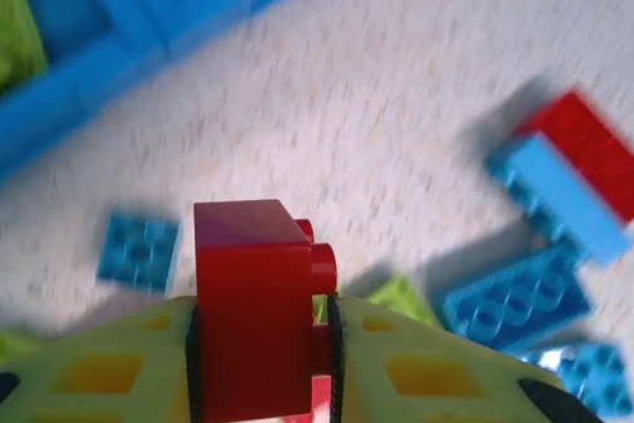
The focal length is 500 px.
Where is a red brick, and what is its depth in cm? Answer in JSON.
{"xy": [253, 270], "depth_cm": 8.4}
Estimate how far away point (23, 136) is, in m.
0.204
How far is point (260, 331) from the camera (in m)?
0.085
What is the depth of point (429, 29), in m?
0.270
